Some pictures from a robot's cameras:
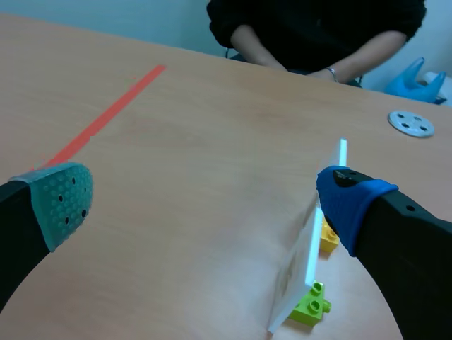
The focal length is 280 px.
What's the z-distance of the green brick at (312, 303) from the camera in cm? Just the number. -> 24
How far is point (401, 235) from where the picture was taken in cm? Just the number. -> 7
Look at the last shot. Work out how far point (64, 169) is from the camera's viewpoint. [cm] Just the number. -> 9
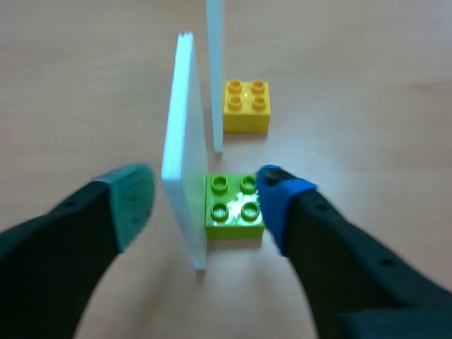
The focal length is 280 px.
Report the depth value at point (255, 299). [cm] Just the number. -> 15
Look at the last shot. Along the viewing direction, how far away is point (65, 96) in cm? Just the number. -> 23
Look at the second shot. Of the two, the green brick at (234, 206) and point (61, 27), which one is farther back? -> point (61, 27)
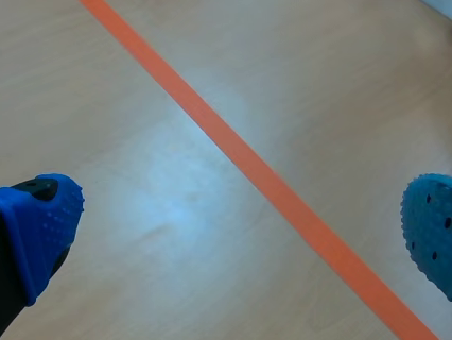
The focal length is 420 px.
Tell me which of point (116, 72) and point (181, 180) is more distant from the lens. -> point (116, 72)
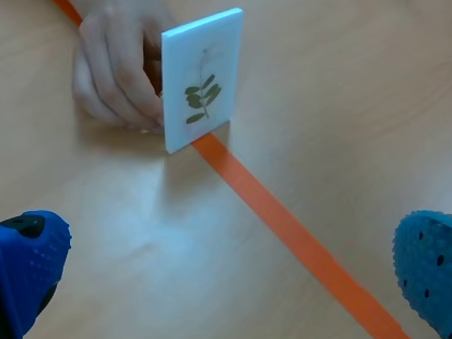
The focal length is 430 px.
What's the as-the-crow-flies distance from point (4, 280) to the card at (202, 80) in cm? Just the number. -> 22
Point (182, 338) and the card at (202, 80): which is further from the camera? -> card at (202, 80)
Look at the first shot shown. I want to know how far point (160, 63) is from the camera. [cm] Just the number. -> 54
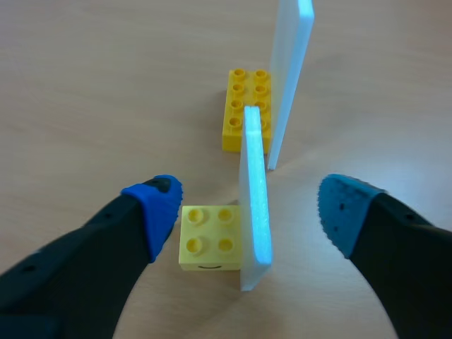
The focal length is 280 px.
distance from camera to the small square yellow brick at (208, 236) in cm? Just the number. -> 14
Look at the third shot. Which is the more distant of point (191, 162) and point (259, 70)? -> point (259, 70)
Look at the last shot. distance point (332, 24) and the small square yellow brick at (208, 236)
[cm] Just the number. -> 24
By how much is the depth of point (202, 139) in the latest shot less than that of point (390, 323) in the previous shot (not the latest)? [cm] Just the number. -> 6
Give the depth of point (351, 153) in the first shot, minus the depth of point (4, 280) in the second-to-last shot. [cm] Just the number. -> 33
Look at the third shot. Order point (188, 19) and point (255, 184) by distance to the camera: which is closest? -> point (255, 184)
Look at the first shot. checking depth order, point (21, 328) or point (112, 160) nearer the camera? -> point (21, 328)
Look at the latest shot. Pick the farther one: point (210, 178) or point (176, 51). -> point (176, 51)
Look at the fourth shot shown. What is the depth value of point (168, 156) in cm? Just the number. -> 31
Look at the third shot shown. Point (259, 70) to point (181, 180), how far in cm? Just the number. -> 13
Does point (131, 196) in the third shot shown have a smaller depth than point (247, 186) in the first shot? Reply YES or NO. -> YES
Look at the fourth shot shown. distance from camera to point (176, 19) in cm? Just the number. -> 39
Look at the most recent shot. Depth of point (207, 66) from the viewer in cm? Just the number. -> 23
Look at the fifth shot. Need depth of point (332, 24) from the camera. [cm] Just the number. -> 27
